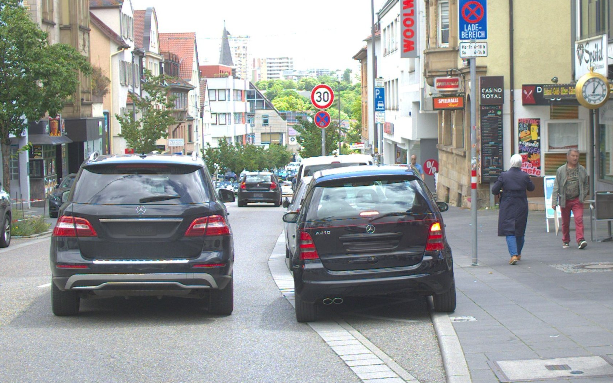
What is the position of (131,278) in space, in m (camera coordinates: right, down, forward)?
(-1.70, 0.84, 11.99)

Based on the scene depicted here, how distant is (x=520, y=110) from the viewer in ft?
116

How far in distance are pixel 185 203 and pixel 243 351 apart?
2.04 m

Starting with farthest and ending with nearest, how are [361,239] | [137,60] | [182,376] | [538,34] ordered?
[137,60] → [538,34] → [361,239] → [182,376]

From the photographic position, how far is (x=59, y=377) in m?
9.33

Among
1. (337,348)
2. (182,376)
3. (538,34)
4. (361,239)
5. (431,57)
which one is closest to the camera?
(182,376)

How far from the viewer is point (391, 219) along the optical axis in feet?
40.4

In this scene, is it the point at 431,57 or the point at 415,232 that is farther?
the point at 431,57

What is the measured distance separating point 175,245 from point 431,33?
36.2 meters

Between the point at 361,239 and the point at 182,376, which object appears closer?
the point at 182,376

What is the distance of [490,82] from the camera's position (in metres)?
35.2

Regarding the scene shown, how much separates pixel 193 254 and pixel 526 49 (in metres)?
24.6

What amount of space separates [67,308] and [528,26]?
25100mm

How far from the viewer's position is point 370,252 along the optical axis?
1245 centimetres

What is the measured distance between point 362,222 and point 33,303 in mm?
4419

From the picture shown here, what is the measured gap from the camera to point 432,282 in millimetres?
12354

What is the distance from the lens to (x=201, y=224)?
40.1ft

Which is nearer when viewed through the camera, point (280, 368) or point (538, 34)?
point (280, 368)

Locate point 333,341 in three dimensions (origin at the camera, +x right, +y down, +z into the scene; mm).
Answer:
(248, 1385, 11509)

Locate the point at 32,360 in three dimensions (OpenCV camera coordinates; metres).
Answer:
(-2.26, 1.38, 10.22)

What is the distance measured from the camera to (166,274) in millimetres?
11996

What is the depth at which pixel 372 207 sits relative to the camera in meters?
12.7

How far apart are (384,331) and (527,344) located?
182cm
